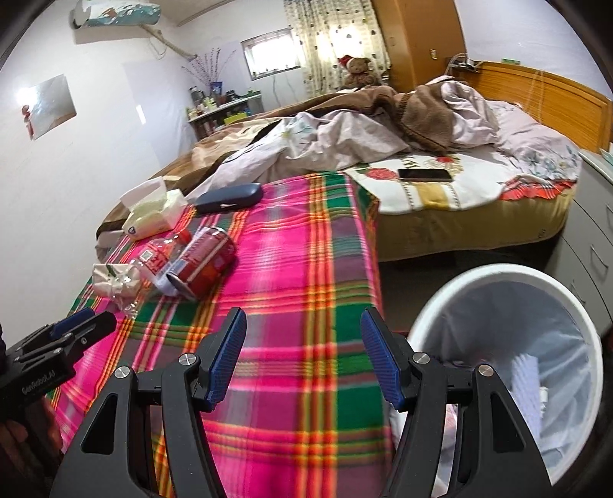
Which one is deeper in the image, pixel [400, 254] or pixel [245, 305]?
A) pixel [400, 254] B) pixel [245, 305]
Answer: A
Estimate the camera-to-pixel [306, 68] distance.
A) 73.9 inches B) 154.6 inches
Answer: A
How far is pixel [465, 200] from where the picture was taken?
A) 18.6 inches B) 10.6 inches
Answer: A
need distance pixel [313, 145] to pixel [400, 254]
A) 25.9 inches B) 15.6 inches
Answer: B
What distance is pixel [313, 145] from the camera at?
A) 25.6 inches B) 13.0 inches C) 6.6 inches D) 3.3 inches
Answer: A
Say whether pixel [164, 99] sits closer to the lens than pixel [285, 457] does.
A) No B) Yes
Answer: A
